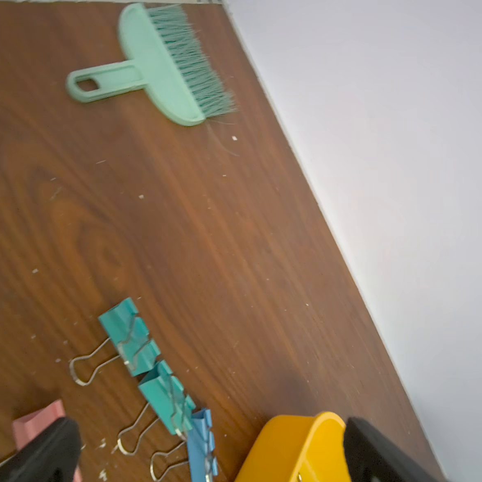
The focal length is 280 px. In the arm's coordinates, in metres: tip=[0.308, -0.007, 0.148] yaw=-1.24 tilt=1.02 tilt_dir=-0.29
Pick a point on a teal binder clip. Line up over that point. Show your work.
Teal binder clip: at (126, 330)
Where the gripper would land: (73, 391)
Offset right in the image ≈ 0.027 m
Offset up in the image ≈ 0.038 m
Image right, in the arm's axes = (cos(yaw), sin(yaw)) = (cos(-1.24), sin(-1.24)) = (0.325, -0.946)
Image up, in the arm's axes = (-sin(yaw), cos(yaw)) = (0.946, 0.325)
Move = offset right * image right + offset up * image up = 0.027 * (0.325, -0.946) + 0.038 * (0.946, 0.325) = (0.045, -0.013) m
New position = tip + move = (0.308, -0.007) + (0.045, -0.013) = (0.353, -0.020) m
Distance to move = sqrt(0.045^2 + (-0.013)^2) = 0.047 m
Lined up before the move (within 0.02 m)? 0.047 >= 0.02, so no
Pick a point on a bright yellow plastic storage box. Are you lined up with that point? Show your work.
Bright yellow plastic storage box: at (295, 459)
Where the gripper would land: (73, 391)
Offset right in the image ≈ 0.159 m
Offset up in the image ≈ -0.056 m
Image right, in the arm's axes = (cos(yaw), sin(yaw)) = (cos(-1.24), sin(-1.24)) = (0.325, -0.946)
Image up, in the arm's axes = (-sin(yaw), cos(yaw)) = (0.946, 0.325)
Move = offset right * image right + offset up * image up = 0.159 * (0.325, -0.946) + (-0.056) * (0.946, 0.325) = (-0.001, -0.169) m
New position = tip + move = (0.308, -0.007) + (-0.001, -0.169) = (0.307, -0.176) m
Distance to move = sqrt((-0.001)^2 + (-0.169)^2) = 0.169 m
Lined up (within 0.02 m)? 0.169 >= 0.02, so no
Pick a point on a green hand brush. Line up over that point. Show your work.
Green hand brush: at (164, 67)
Where the gripper would land: (73, 391)
Offset right in the image ≈ 0.054 m
Offset up in the image ≈ 0.311 m
Image right, in the arm's axes = (cos(yaw), sin(yaw)) = (cos(-1.24), sin(-1.24)) = (0.325, -0.946)
Image up, in the arm's axes = (-sin(yaw), cos(yaw)) = (0.946, 0.325)
Move = offset right * image right + offset up * image up = 0.054 * (0.325, -0.946) + 0.311 * (0.946, 0.325) = (0.312, 0.050) m
New position = tip + move = (0.308, -0.007) + (0.312, 0.050) = (0.620, 0.043) m
Distance to move = sqrt(0.312^2 + 0.050^2) = 0.316 m
Lined up before the move (within 0.02 m)? 0.316 >= 0.02, so no
